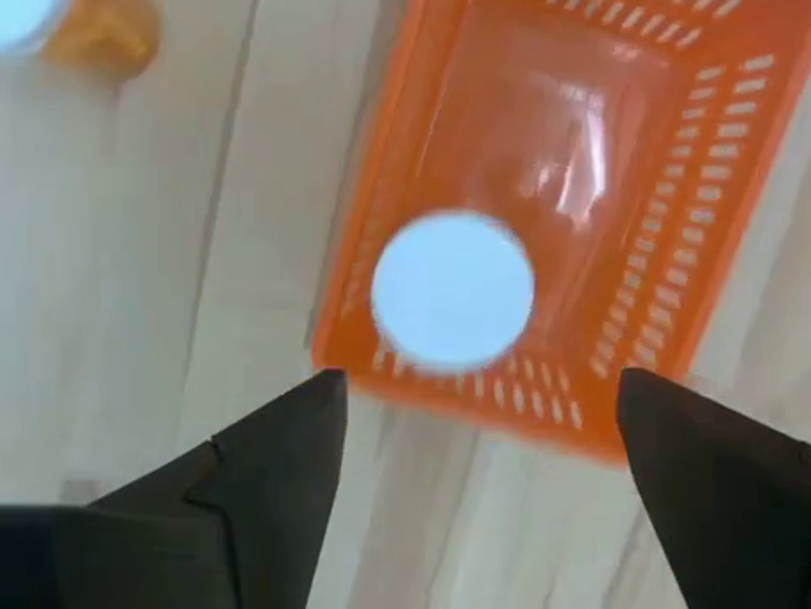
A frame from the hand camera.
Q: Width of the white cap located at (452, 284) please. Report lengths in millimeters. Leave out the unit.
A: 45
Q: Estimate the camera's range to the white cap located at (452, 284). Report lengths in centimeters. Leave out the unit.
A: 16.2
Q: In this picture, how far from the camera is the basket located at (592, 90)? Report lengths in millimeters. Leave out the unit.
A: 217
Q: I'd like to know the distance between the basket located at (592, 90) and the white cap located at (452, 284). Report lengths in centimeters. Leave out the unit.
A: 10.7
